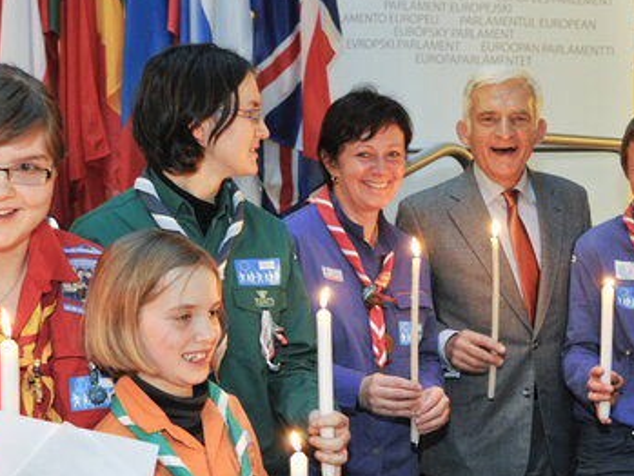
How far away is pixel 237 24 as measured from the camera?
4.11 m

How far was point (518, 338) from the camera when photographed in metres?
3.14

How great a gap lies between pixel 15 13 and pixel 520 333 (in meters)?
2.34

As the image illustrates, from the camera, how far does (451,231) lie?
3244 mm

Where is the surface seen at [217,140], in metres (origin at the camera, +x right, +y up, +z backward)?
(-0.23, 0.22, -2.37)

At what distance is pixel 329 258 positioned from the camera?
2865 millimetres

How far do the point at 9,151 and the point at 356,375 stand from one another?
115 centimetres

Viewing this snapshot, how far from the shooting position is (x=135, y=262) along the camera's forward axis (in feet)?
6.10

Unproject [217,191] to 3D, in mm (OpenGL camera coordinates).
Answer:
(-242, 111, -2481)

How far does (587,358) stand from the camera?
3.00 meters

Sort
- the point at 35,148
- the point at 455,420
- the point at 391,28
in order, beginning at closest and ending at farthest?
the point at 35,148 < the point at 455,420 < the point at 391,28

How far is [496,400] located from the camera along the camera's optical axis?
3095 mm

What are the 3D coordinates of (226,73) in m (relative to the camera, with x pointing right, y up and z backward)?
(-0.21, 0.38, -2.38)

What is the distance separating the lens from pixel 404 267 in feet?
9.94

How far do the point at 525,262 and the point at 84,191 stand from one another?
1.87 metres

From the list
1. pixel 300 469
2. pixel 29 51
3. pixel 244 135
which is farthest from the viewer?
pixel 29 51

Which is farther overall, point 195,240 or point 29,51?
point 29,51

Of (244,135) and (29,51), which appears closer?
(244,135)

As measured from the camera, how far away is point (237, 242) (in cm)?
247

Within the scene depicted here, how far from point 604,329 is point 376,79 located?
103 inches

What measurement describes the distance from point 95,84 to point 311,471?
205cm

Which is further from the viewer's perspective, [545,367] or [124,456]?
[545,367]

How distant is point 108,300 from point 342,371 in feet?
3.12
